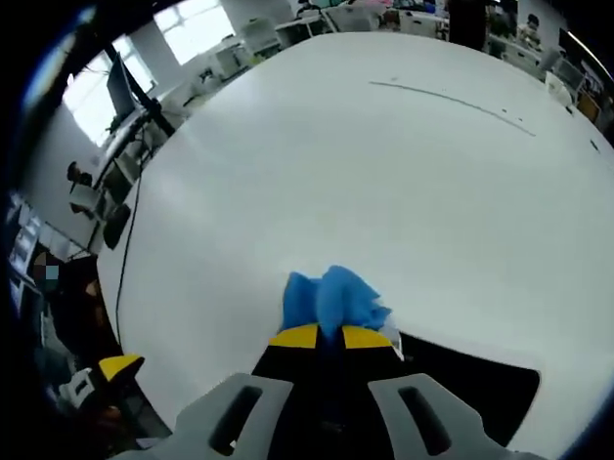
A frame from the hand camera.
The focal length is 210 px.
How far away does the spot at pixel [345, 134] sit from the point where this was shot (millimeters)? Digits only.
223
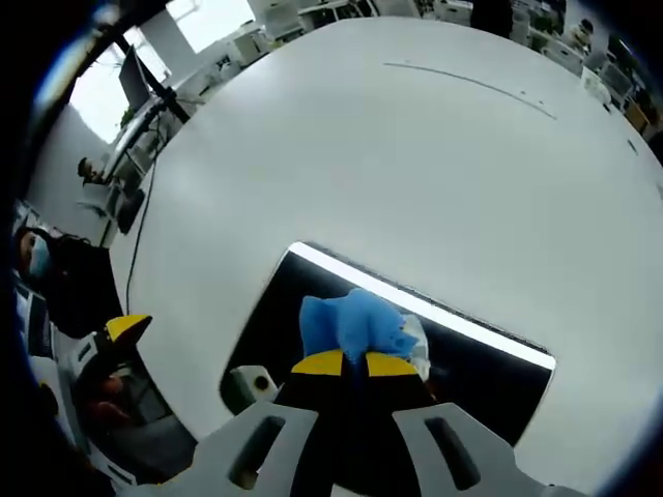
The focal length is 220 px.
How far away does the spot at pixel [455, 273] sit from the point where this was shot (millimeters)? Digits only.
141
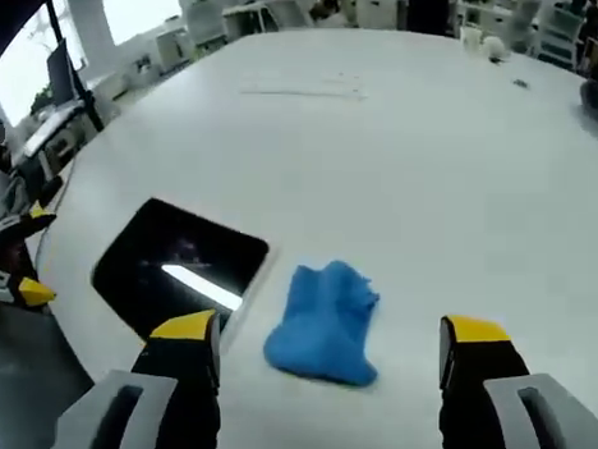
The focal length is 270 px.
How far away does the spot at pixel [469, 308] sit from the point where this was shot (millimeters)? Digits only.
198
